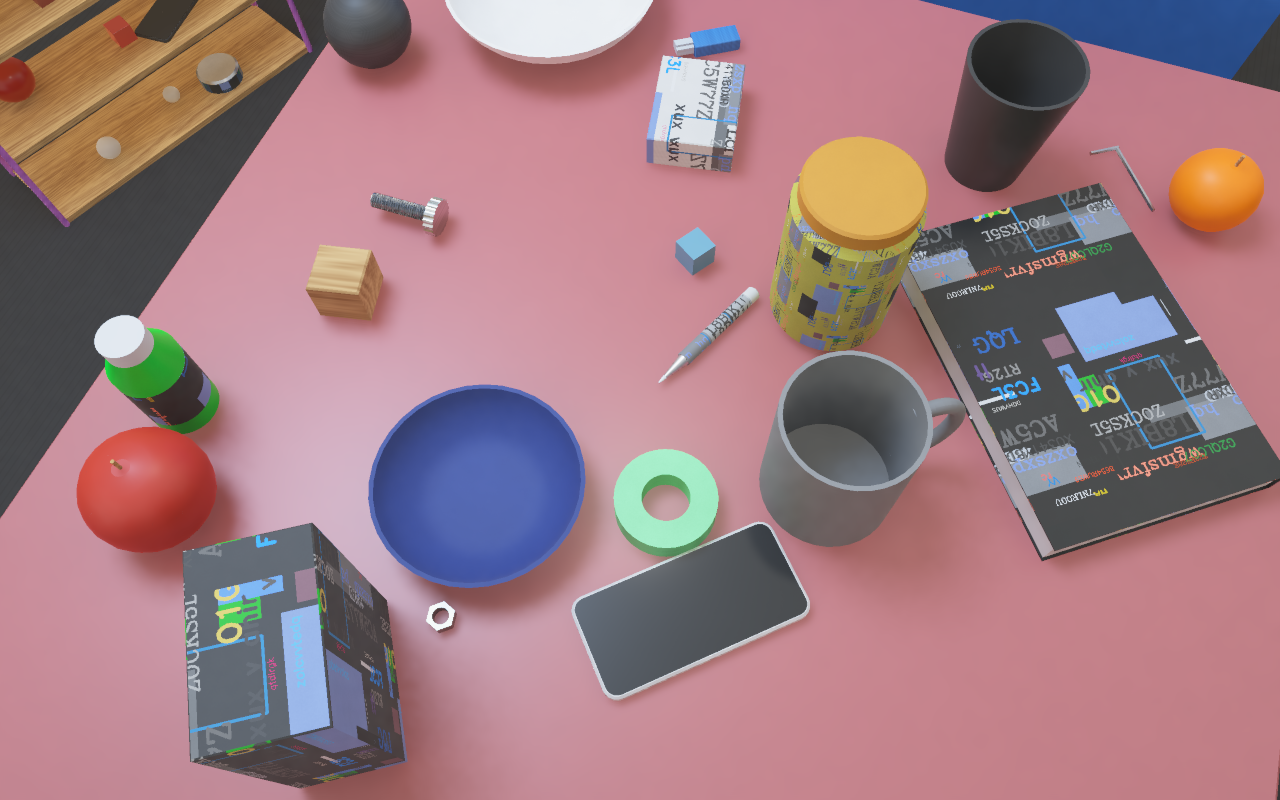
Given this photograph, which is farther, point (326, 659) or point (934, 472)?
point (934, 472)

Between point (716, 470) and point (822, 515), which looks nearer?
point (822, 515)

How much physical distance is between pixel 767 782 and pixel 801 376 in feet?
0.789

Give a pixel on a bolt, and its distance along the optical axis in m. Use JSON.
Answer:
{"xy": [417, 211], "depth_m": 0.735}

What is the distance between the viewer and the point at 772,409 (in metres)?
0.683

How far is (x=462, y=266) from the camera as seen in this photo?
73.6cm

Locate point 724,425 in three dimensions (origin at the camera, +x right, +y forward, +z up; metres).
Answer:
(0.058, 0.678, -0.018)

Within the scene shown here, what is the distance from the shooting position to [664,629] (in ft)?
1.997

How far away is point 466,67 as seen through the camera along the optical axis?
0.822 meters

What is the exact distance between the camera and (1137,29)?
43.84 inches

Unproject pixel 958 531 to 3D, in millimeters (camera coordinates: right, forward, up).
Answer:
(209, 644, -86)

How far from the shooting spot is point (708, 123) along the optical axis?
0.757m

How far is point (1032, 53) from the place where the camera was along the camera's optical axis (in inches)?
28.19

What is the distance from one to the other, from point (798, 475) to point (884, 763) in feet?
0.595

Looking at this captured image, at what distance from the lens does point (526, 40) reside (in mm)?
830

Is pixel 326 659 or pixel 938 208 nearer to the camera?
pixel 326 659

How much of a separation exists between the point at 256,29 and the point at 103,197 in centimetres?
48.7

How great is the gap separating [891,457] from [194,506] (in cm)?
44.4

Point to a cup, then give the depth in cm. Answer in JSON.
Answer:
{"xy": [1019, 77], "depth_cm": 73.5}
